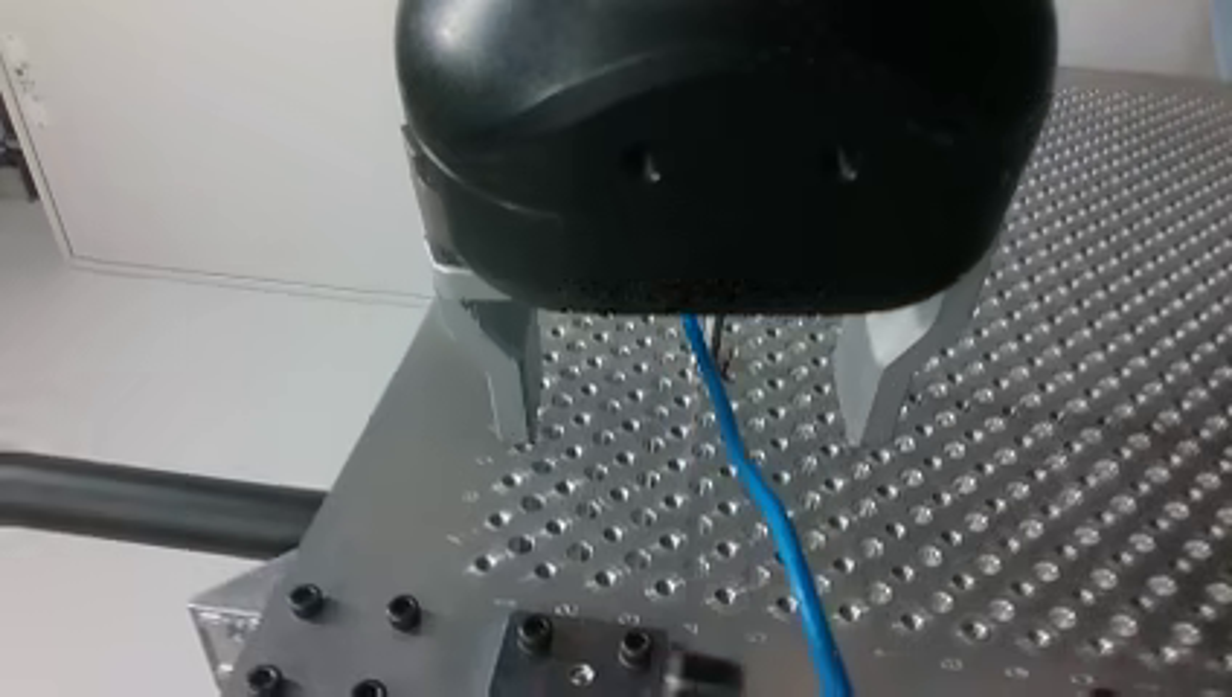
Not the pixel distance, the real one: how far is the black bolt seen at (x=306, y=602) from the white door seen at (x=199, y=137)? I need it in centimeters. About 142.4 cm apart.
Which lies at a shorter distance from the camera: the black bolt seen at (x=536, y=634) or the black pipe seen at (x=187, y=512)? That would be the black bolt.
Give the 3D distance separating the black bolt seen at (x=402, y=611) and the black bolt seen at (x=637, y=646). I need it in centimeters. It comes to 7.4 cm.
